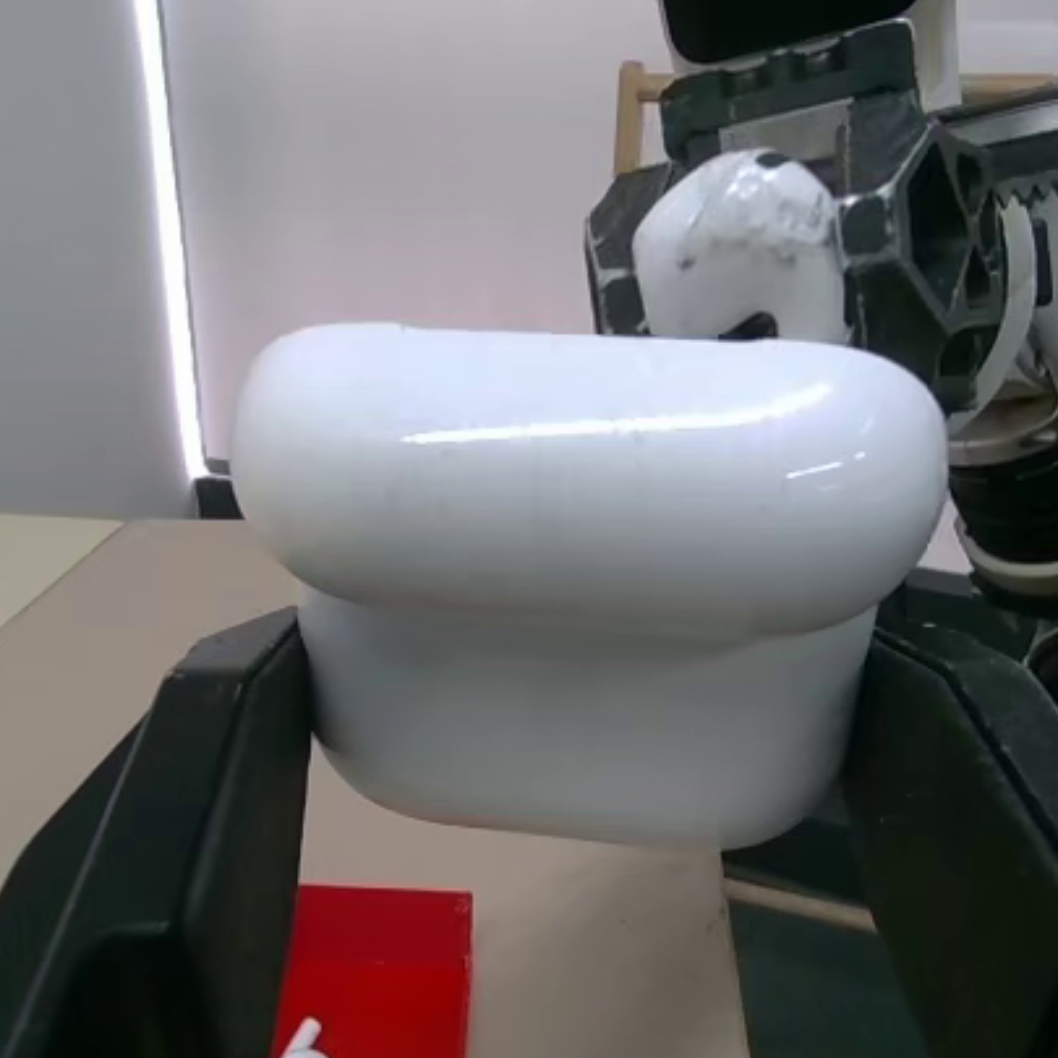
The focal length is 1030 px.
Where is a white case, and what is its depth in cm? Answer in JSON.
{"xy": [591, 589], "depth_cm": 7.5}
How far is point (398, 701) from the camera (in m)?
0.094
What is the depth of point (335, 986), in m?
0.316
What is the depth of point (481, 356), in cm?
7.7
